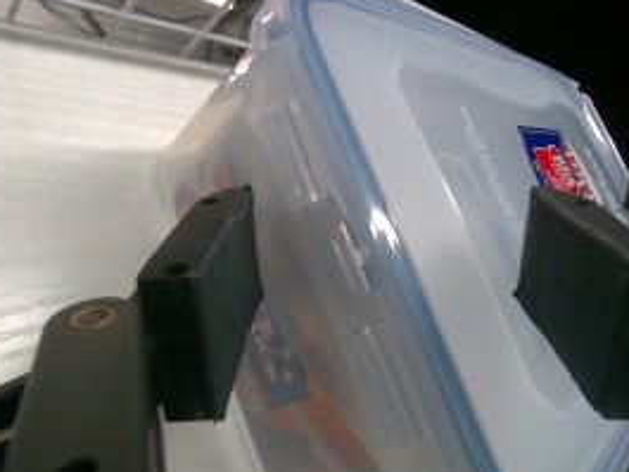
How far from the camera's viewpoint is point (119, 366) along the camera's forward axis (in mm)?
66

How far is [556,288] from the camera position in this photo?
0.304 feet

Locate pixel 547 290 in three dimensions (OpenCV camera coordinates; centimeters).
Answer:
(4.5, 1.1, 9.6)

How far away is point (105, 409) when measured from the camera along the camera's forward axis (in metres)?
0.059

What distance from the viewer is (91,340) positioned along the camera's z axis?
71mm

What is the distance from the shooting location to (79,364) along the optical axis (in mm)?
66

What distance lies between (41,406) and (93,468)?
0.011 meters

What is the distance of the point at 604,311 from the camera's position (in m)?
0.079

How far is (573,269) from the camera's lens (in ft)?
0.284

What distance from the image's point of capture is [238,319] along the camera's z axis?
0.305 feet

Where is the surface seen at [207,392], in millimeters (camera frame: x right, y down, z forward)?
(-16, 24, 81)

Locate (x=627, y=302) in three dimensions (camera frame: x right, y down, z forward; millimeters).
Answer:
(47, 10, 73)

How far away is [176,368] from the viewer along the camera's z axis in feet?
0.266
